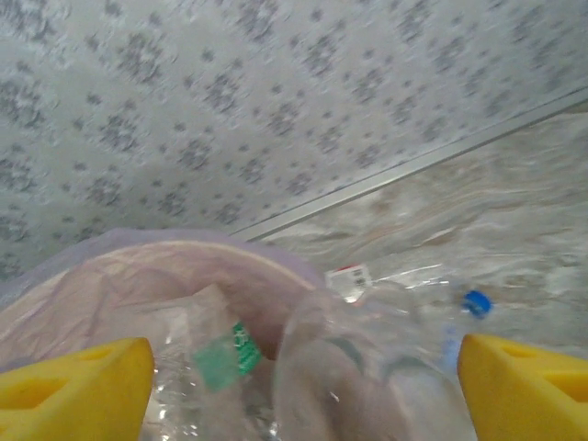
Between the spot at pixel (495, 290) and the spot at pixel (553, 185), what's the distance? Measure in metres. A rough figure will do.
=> 0.20 m
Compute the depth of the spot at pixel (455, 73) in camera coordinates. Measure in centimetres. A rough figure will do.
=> 49 cm
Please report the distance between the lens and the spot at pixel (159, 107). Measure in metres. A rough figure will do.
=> 0.37 m
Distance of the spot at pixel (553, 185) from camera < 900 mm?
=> Yes
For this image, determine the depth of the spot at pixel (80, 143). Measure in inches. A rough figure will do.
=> 15 in
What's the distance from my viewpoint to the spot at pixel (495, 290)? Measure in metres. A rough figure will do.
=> 0.46 m
